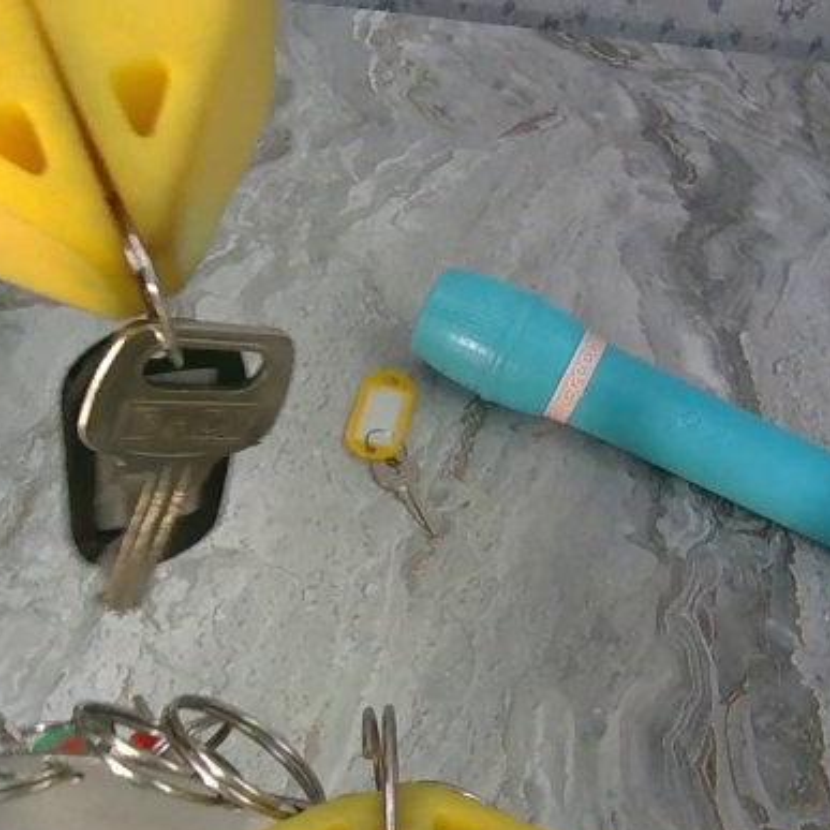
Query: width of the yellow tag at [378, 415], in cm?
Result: 2.4 centimetres
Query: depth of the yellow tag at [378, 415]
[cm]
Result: 32.9 centimetres
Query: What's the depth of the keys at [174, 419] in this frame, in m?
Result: 0.094 metres
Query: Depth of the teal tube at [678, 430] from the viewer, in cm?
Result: 31.2 centimetres
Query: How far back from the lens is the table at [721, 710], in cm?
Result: 28.1 centimetres
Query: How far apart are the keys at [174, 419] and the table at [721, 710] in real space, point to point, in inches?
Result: 9.6 inches
